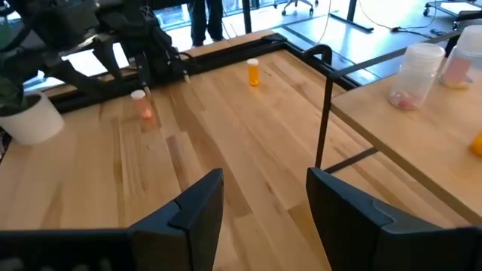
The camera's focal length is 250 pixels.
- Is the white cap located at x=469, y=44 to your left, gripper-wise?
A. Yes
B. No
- B.
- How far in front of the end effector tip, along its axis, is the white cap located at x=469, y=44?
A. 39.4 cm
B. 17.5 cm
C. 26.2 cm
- B.
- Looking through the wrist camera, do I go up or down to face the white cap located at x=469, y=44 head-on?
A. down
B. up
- B.
